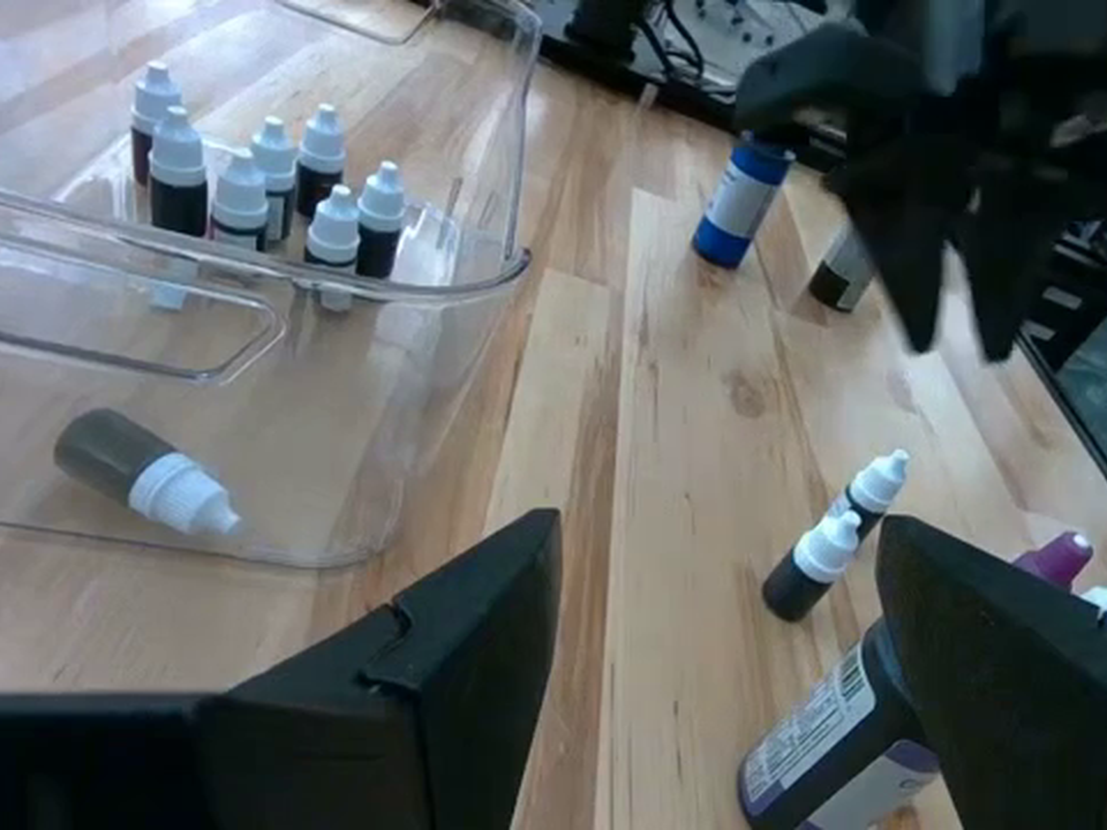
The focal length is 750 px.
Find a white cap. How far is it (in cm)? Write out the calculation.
Position in the image: (178, 496)
Opposite edges: (173, 529), (202, 472)
Apparent span = sqrt((202 - 173)**2 + (529 - 472)**2) = 64 px
Physical span ~ 1.6 cm
Depth = focal length * physical span / apparent span = 750 * 1.6 / 64 = 18.8 cm
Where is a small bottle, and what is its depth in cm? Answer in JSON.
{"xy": [111, 453], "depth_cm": 19.1}
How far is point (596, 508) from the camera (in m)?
0.272
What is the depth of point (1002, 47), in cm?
27.3
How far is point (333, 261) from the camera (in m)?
0.279
